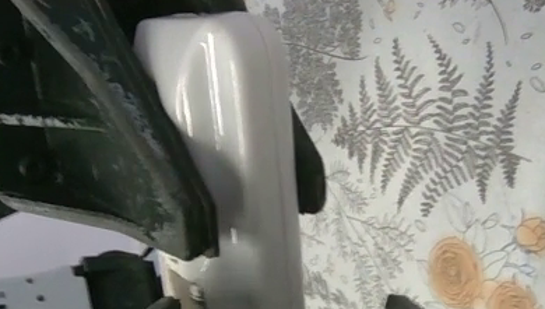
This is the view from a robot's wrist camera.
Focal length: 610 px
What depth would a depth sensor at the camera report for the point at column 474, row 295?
approx. 0.308 m
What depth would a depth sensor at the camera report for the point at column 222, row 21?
approx. 0.119 m
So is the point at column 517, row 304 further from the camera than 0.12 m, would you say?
yep
